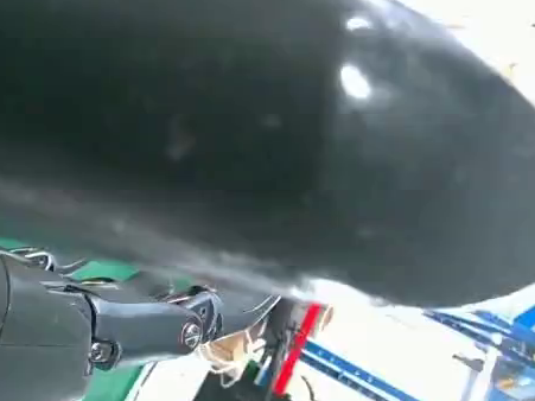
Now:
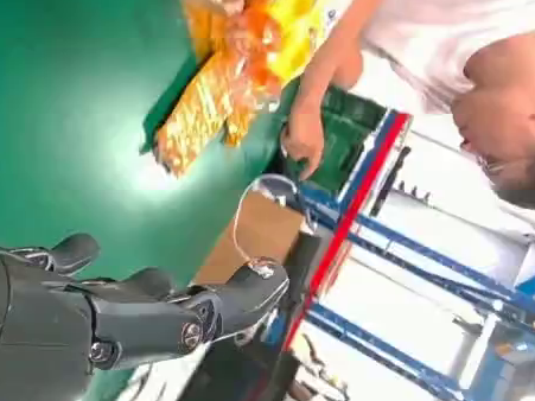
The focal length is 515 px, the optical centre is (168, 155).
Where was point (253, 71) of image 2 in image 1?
hidden
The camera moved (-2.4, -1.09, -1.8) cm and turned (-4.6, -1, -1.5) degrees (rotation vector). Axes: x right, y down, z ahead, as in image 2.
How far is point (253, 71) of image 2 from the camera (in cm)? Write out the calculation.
Same point in image 1: hidden, so can't triangulate
Depth by eye ≈ 55.1 cm
